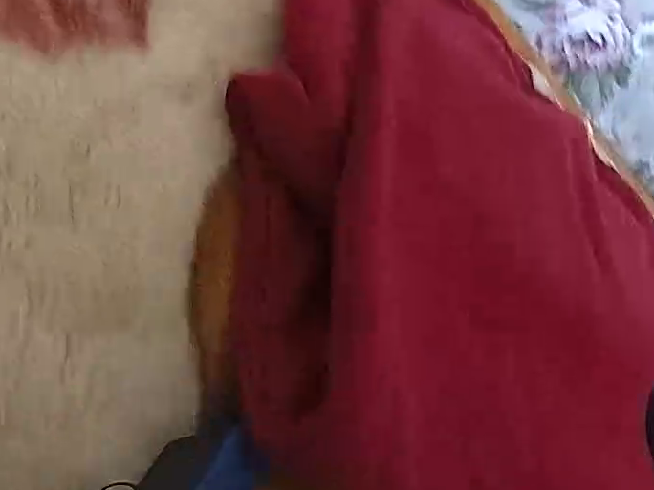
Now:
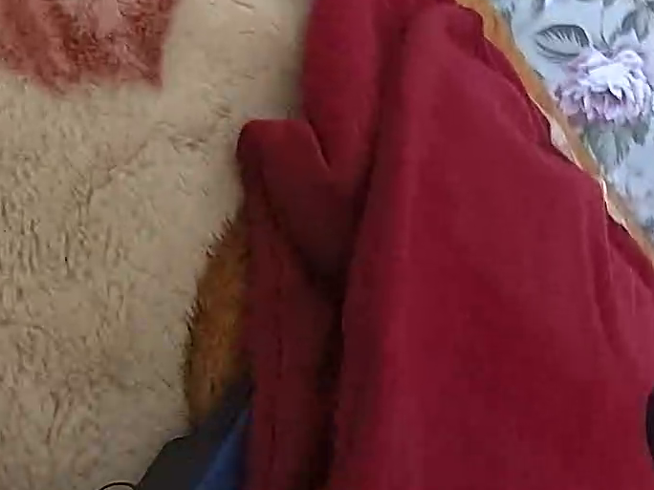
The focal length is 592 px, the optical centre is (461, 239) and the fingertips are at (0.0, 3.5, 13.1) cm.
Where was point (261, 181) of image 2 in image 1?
[249, 128]
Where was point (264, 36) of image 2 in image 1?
out of view
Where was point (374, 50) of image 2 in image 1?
[351, 6]
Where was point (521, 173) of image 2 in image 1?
[505, 118]
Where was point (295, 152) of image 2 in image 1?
[281, 101]
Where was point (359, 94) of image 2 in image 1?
[339, 46]
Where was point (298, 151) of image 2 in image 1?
[283, 100]
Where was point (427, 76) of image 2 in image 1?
[405, 30]
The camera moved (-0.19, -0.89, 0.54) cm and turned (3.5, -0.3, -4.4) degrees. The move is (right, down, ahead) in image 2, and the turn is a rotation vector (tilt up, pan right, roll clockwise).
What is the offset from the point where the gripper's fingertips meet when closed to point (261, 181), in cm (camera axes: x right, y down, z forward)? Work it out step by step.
Same point in image 1: (249, 128)
Lens distortion: too large to triangulate
Estimated depth ≈ 12.8 cm
Right of the camera ≈ -4.5 cm
Down from the camera ≈ -1.3 cm
From the fingertips = (right, down, depth) - fingertips = (-4.5, -1.3, 12.8) - (0.0, 3.5, 13.1) = (-4.5, -4.8, -0.3) cm
Would the fingertips close on that exact spot? no
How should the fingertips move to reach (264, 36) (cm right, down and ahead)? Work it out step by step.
Same point in image 1: out of view, so can't triangulate
Estimated depth ≈ 15.4 cm
Right of the camera ≈ -5.6 cm
Down from the camera ≈ -5.8 cm
From the fingertips = (right, down, depth) - fingertips = (-5.6, -5.8, 15.4) - (0.0, 3.5, 13.1) = (-5.6, -9.3, 2.3) cm
Would the fingertips close on that exact spot? no
